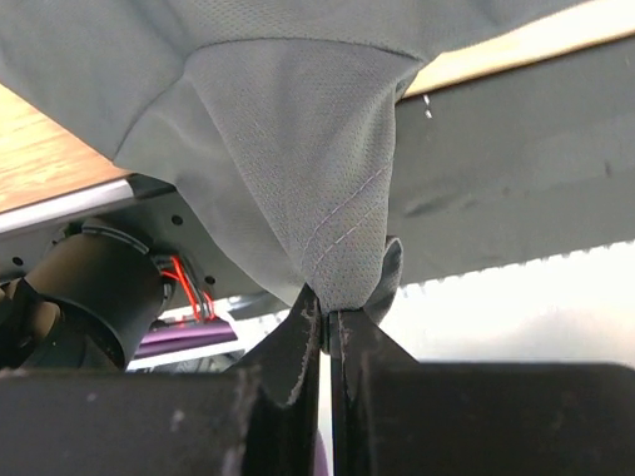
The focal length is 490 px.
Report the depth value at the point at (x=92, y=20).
Roughly 0.211 m
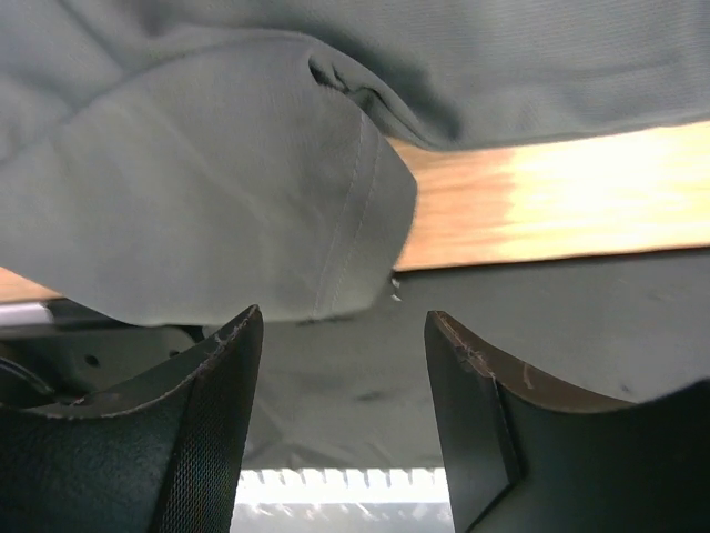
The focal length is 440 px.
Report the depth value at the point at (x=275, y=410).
Roughly 0.201 m
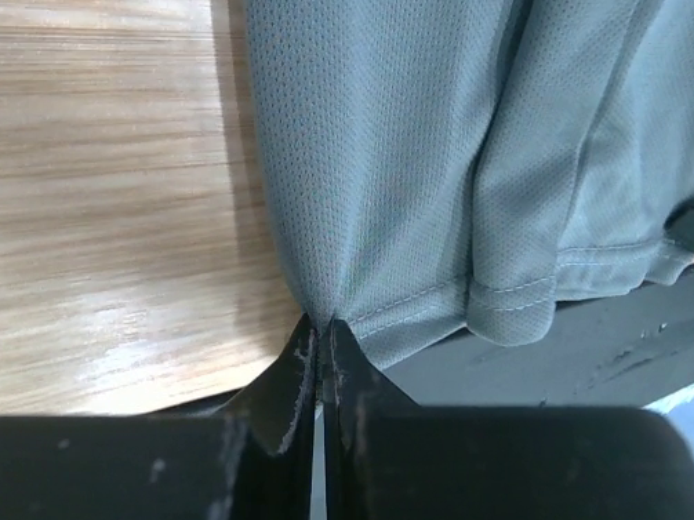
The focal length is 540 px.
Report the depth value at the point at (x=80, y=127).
Roughly 0.099 m
